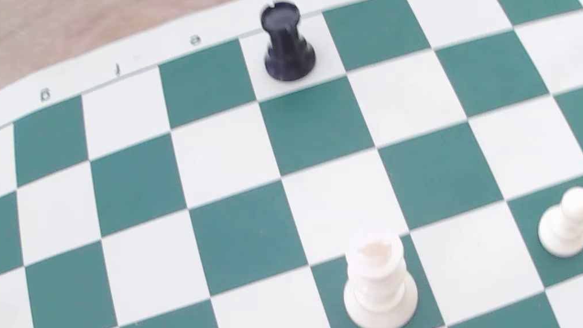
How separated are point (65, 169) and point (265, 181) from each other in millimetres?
88

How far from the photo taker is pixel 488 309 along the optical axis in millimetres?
230

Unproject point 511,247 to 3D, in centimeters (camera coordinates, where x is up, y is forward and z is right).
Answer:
(-2.9, 23.9, 7.7)

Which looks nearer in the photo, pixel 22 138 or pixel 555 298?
pixel 555 298

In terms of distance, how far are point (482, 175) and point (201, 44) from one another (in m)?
0.133

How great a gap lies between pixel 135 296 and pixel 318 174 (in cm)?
8.2

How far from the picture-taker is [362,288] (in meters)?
0.215

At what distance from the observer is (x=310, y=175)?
0.264 meters

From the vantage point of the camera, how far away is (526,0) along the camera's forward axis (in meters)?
0.291

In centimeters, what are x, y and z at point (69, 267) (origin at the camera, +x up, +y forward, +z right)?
(-3.9, 26.1, -8.8)

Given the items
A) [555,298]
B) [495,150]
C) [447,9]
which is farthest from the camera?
[447,9]

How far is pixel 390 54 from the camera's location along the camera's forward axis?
28.6cm

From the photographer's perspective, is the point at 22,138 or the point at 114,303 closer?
the point at 114,303

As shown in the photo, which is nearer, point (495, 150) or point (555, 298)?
point (555, 298)

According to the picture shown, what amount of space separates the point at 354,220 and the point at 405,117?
0.047 m

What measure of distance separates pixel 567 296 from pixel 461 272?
1.53 inches

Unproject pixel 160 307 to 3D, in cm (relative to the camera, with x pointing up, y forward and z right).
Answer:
(-5.1, 24.8, -4.8)

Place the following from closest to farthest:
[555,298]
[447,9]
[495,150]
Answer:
[555,298] < [495,150] < [447,9]

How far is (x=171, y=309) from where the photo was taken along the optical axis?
247 millimetres

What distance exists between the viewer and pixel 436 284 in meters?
0.237

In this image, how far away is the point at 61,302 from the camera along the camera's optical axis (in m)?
0.255

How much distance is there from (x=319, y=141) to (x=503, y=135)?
70mm

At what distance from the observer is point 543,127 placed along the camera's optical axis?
0.260m
